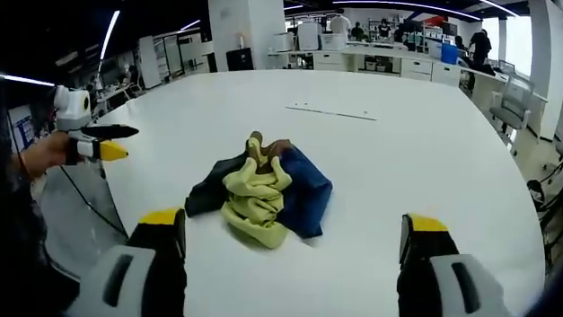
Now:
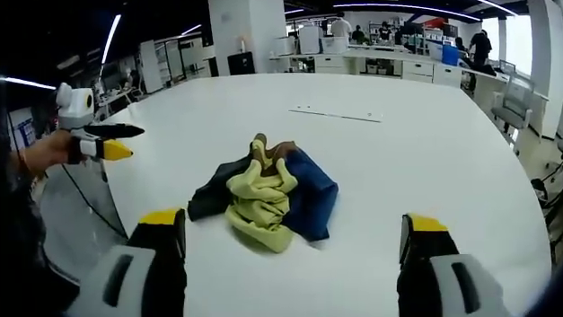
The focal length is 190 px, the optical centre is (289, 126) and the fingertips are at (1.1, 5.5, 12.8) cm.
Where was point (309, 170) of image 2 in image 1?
[303, 168]
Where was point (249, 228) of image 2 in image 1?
[244, 225]
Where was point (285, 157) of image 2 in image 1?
[279, 155]
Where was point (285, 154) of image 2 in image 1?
[280, 152]
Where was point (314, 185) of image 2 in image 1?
[308, 183]
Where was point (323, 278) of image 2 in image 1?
[317, 275]
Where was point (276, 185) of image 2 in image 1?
[270, 183]
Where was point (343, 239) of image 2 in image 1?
[338, 236]
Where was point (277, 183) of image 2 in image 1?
[271, 181]
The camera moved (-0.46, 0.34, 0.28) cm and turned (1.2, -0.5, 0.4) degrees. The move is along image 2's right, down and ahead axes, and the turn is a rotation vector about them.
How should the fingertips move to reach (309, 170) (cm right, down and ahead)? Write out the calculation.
Same point in image 1: (303, 168)
Lens distortion: small
Corrected for the turn = (303, 168) rotated by (-1.2, 0.5, -0.4) degrees = (305, 172)
Disparity in x = 305 - 309 = -4 px, too small to triangulate
Estimated depth ~ 26.6 cm
Right of the camera ~ 2.9 cm
Down from the camera ~ 6.4 cm
Offset = (right, down, depth) - fingertips = (2.9, 6.4, 26.6) - (1.1, 5.5, 12.8) = (1.8, 0.9, 13.8) cm
If I closed now, would that point be between the fingertips? no
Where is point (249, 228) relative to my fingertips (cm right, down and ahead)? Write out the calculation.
Same point in image 1: (244, 225)
Lens distortion: too large to triangulate
Estimated depth ~ 20.8 cm
Right of the camera ~ -5.0 cm
Down from the camera ~ 12.8 cm
Offset = (right, down, depth) - fingertips = (-5.0, 12.8, 20.8) - (1.1, 5.5, 12.8) = (-6.1, 7.3, 8.0) cm
If I closed now, would that point be between the fingertips? no
